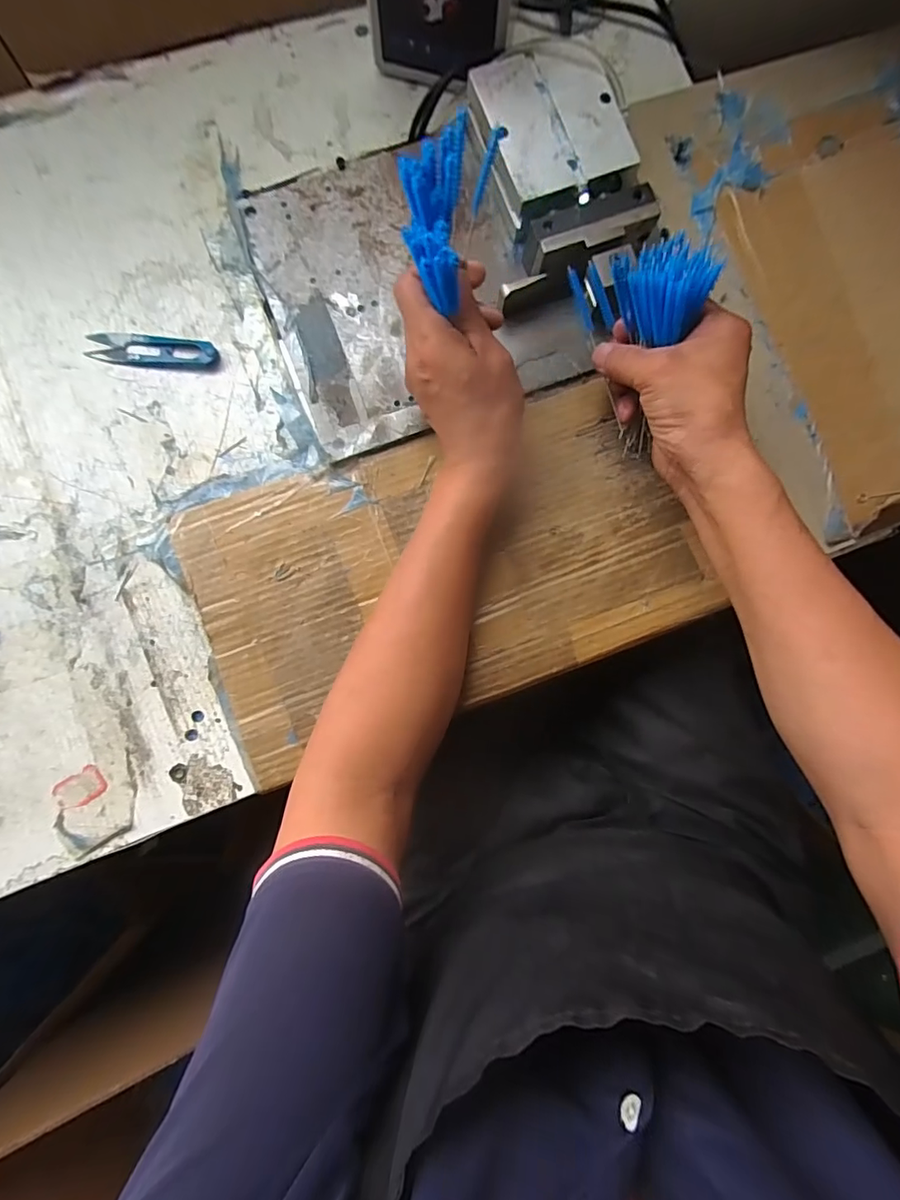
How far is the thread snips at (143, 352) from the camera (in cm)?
39.2
